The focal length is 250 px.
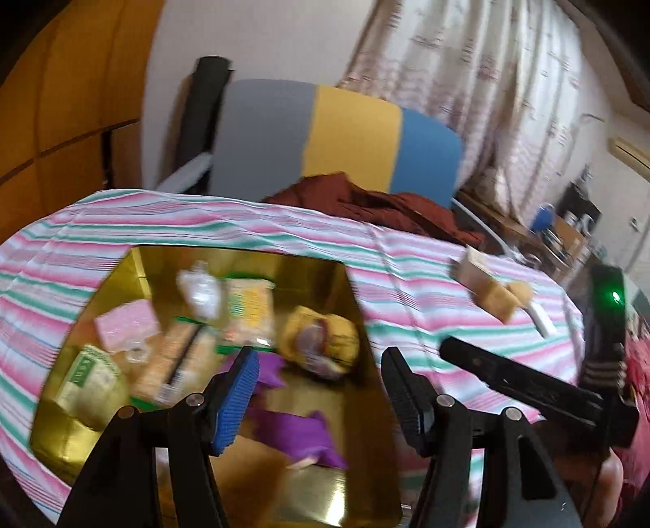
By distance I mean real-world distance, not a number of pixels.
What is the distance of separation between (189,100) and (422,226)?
1072 millimetres

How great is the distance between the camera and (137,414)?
0.061 metres

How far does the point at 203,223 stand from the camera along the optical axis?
1.256 ft

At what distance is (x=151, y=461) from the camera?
0.051 m

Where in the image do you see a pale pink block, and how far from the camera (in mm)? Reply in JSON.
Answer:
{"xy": [126, 325], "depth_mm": 184}

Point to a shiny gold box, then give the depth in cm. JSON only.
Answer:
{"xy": [321, 284], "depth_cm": 30.7}

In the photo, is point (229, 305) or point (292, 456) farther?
point (229, 305)

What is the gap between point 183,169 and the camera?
669 mm

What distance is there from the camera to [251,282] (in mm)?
280

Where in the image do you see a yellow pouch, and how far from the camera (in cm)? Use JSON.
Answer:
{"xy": [321, 337], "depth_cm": 20.1}

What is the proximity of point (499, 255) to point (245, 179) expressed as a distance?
1053 mm

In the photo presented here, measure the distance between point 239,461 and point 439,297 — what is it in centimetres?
35.9

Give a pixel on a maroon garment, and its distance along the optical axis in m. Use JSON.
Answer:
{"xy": [378, 207], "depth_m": 0.660}

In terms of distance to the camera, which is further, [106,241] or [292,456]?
[106,241]

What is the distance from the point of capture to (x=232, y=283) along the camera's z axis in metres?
0.274

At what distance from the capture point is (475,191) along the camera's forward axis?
1.244m

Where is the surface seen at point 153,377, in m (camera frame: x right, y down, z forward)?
(-0.135, 0.076, 0.160)

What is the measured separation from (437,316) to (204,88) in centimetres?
117.1

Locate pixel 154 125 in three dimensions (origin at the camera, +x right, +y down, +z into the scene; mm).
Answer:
(-851, -821, 886)

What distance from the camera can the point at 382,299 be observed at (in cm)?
32.5

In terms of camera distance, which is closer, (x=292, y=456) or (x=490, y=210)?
(x=292, y=456)
